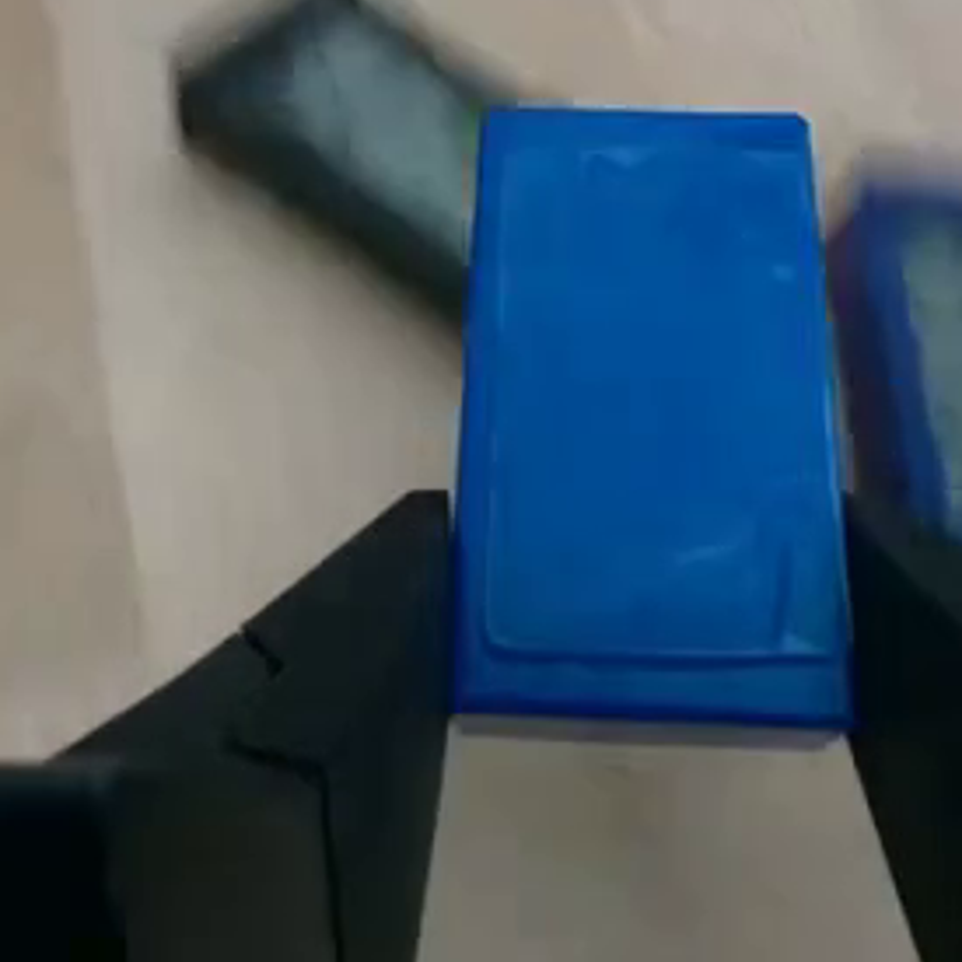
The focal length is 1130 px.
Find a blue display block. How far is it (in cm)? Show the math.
Pixel: (645, 481)
Endpoints: (464, 414), (835, 422)
Size in pixels = sqrt((835 - 464)^2 + (422 - 414)^2) = 371 px
Physical size ≈ 3.4 cm
Distance from the camera = focal length * physical size / size in pixels = 1130 * 3.4 / 371 = 10.4 cm
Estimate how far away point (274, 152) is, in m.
0.155
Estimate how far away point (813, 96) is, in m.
0.204
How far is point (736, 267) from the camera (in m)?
0.111
